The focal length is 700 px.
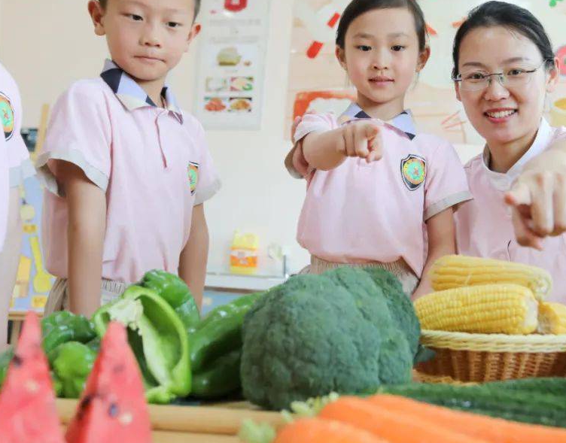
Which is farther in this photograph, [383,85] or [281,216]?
[281,216]

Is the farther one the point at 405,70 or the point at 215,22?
the point at 215,22

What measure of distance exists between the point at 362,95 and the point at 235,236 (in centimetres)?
242

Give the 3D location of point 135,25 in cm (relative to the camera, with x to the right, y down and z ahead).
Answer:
(-32, -43, 152)

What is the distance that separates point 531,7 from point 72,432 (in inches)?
145

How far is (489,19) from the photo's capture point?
1532 mm

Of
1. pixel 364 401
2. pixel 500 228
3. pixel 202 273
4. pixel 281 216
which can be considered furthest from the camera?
pixel 281 216

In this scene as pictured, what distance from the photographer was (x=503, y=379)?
924mm

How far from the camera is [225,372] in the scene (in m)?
0.87

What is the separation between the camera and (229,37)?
4277mm

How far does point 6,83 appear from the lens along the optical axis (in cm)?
140

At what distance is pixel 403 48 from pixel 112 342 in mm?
1223

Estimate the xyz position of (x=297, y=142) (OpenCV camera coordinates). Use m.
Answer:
(0.04, -0.19, 1.67)

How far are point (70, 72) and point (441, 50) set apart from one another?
242cm

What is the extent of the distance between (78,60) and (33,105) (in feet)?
1.45

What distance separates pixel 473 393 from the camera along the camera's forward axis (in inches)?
26.1

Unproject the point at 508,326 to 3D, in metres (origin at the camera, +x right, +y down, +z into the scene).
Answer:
(0.31, 0.15, 0.96)

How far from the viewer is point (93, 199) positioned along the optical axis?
1476mm

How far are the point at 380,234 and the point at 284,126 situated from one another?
2.62 metres

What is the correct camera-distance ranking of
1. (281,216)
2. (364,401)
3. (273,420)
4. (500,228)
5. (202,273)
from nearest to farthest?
(364,401)
(273,420)
(500,228)
(202,273)
(281,216)

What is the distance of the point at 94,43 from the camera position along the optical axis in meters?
4.62

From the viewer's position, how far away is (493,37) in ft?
4.95

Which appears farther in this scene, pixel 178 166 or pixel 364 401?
pixel 178 166
